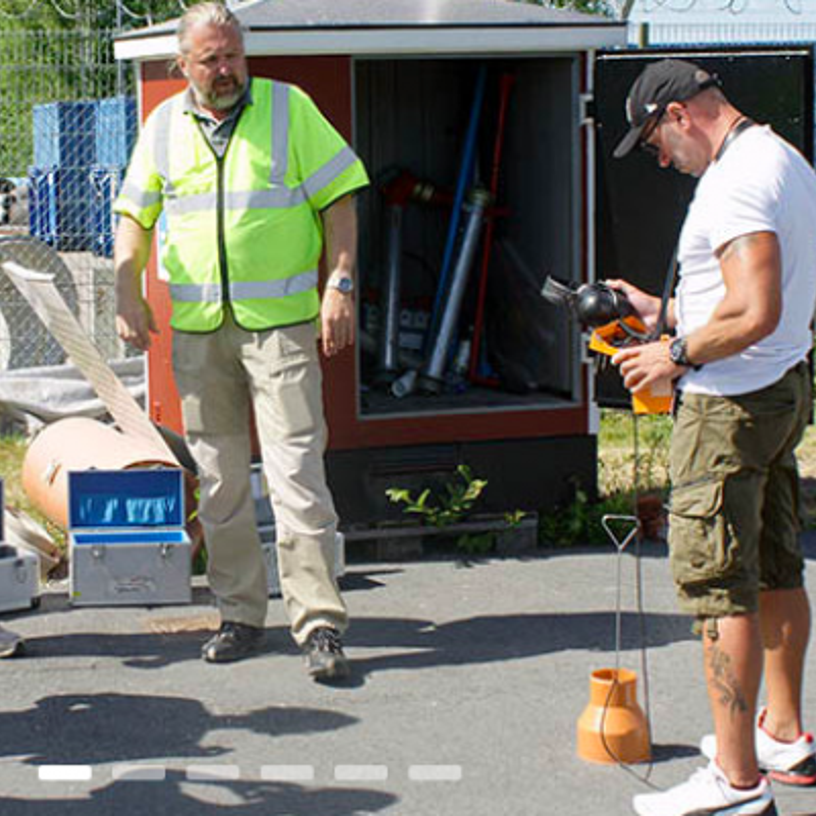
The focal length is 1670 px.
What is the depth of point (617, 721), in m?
4.67
